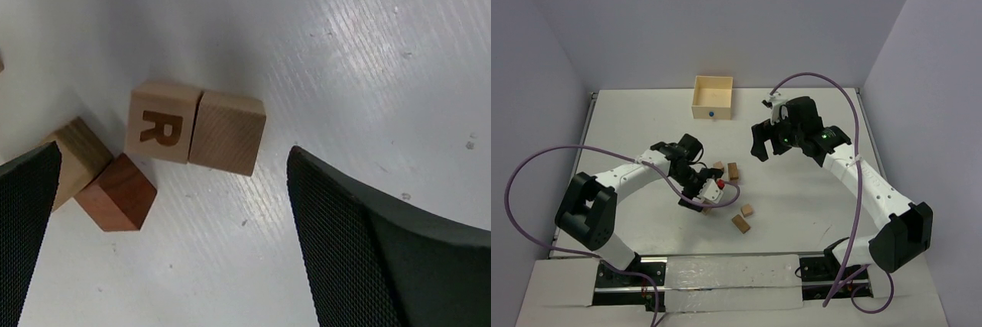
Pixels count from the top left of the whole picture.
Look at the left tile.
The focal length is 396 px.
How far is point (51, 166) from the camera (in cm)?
14.4
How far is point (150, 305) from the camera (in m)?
0.236
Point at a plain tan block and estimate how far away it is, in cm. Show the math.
Position in the image: (227, 132)
Endpoints: (195, 124), (259, 139)
Apparent span = √((259 - 195)² + (139 - 124)²) = 66 px
Real span ≈ 2.9 cm
Depth = focal length × real span / apparent span = 396 × 2.9 / 66 = 17.4 cm
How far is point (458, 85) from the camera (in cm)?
18.6
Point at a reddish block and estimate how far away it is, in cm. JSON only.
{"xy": [118, 192], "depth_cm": 18.4}
